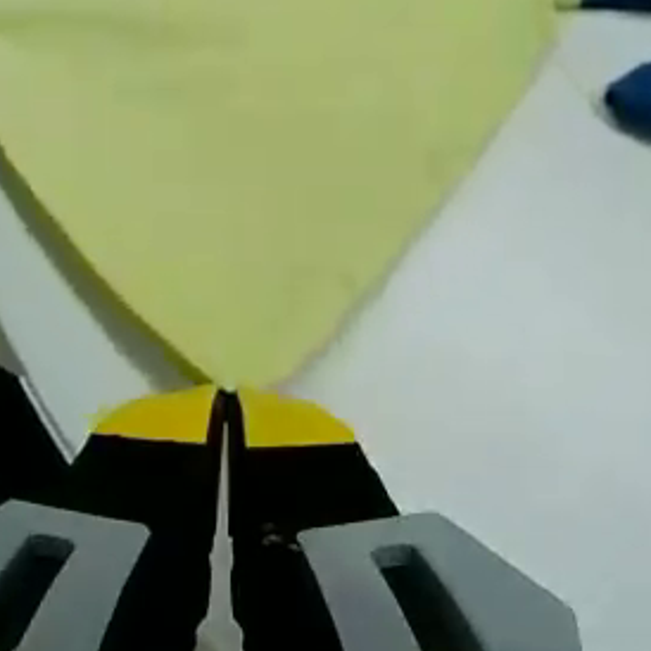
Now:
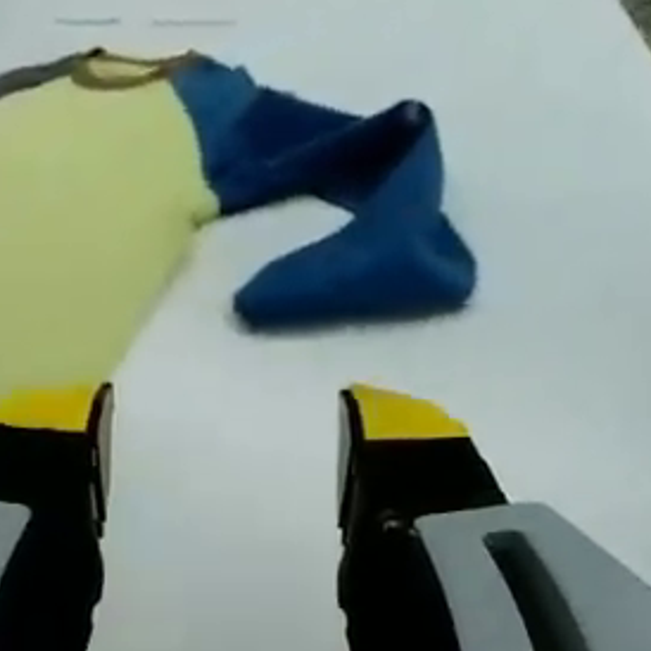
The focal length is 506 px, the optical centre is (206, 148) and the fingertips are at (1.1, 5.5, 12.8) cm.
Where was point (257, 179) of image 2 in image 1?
out of view
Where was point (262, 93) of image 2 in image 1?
out of view
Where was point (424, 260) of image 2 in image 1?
out of view
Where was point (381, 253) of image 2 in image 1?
out of view
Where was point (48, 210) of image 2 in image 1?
out of view
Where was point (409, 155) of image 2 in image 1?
out of view
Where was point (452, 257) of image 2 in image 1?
out of view
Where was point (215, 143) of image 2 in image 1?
out of view
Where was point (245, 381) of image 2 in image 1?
[627, 180]
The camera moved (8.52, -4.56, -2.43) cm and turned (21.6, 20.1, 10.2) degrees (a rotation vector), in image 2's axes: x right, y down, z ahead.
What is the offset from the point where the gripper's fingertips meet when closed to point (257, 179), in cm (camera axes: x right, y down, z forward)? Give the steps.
Same point in image 1: out of view, so can't triangulate
Depth ≈ 28.7 cm
Right of the camera = (x − centre x) × depth ÷ focal length = (257 − 206) × 28.7 ÷ 506 = 2.9 cm
Down from the camera = (y − centre y) × depth ÷ focal length = (179 − 148) × 28.7 ÷ 506 = 1.8 cm
From the fingertips = (right, down, depth) − fingertips = (2.9, 1.8, 28.7) − (1.1, 5.5, 12.8) = (1.8, -3.7, 15.9) cm
Between the fingers? no
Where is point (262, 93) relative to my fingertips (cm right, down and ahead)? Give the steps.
Same point in image 1: out of view, so can't triangulate
Depth ≈ 32.6 cm
Right of the camera = (x − centre x) × depth ÷ focal length = (262 − 206) × 32.6 ÷ 506 = 3.6 cm
Down from the camera = (y − centre y) × depth ÷ focal length = (93 − 148) × 32.6 ÷ 506 = -3.5 cm
From the fingertips = (right, down, depth) − fingertips = (3.6, -3.5, 32.6) − (1.1, 5.5, 12.8) = (2.5, -9.0, 19.8) cm
Between the fingers? no
